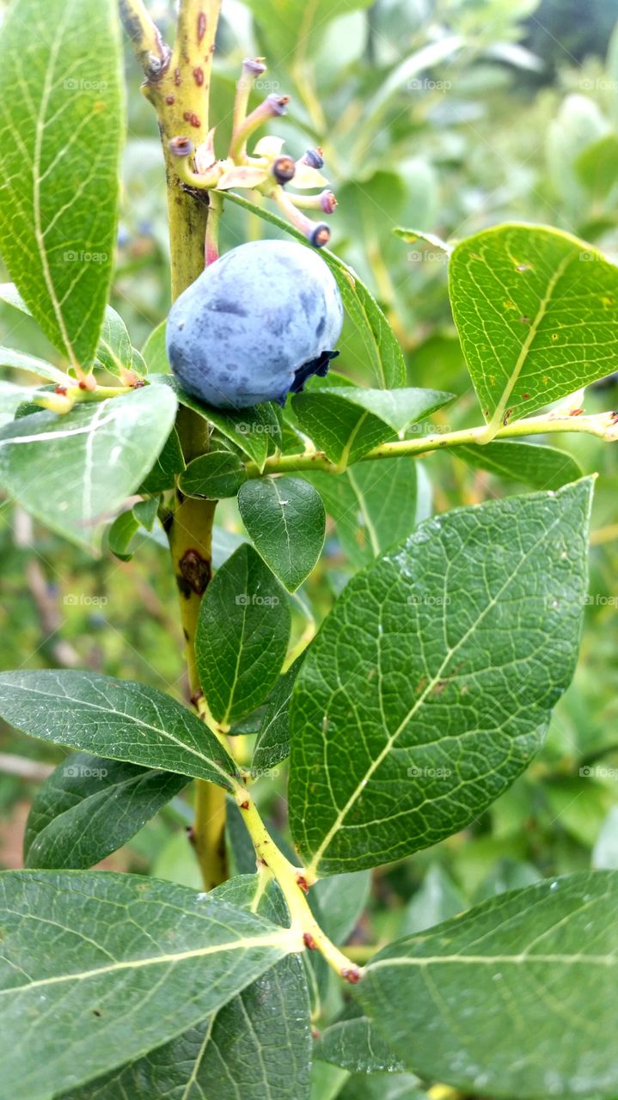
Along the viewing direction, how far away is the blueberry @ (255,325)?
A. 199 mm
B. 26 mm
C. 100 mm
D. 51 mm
C
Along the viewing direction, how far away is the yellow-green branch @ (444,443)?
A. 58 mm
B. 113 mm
B
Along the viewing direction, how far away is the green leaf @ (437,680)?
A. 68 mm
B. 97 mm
B
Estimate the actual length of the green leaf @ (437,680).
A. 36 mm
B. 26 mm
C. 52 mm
A
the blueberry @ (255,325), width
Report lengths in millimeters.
15 mm
